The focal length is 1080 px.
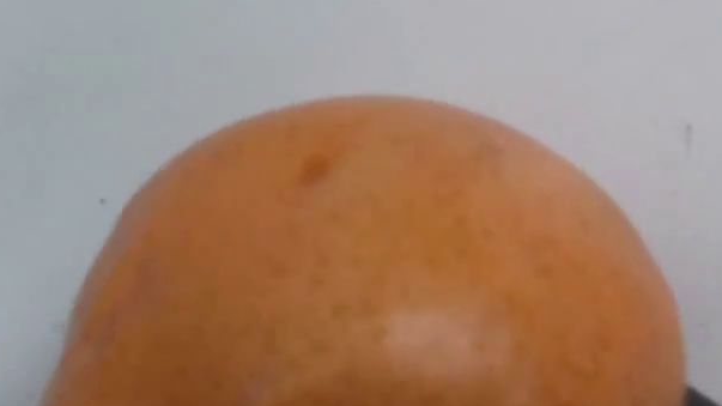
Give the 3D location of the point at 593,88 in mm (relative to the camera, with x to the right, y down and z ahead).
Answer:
(26, -13, 127)

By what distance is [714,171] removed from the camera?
4.96 inches

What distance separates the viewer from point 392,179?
3.45 inches

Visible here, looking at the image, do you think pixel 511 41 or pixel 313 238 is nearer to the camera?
pixel 313 238

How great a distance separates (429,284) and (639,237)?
0.052 m

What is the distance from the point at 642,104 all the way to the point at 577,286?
0.043 metres

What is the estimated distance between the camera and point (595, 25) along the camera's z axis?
0.125 meters

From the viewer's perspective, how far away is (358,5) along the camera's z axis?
0.426ft

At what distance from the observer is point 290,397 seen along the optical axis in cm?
8.0

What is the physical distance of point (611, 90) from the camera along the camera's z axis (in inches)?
4.97

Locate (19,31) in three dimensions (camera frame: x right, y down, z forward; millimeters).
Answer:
(-45, -22, 139)

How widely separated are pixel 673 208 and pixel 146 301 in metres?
0.066

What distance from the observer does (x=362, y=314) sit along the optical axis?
0.081 meters

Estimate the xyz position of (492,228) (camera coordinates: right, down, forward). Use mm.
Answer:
(10, 2, 87)

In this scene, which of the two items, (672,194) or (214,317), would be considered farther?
(672,194)

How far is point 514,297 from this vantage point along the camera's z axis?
0.279 ft

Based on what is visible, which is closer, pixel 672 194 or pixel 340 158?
pixel 340 158

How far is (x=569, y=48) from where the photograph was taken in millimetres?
126
